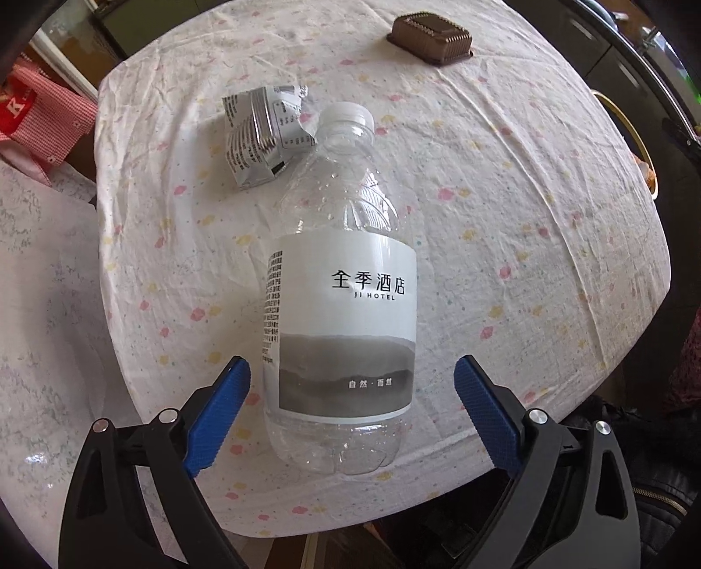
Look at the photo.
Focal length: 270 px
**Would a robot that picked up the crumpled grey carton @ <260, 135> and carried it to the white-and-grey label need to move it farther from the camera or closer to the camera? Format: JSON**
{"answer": "closer"}

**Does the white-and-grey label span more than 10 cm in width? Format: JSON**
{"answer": false}

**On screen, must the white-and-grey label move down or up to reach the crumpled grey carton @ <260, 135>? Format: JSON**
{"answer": "up"}

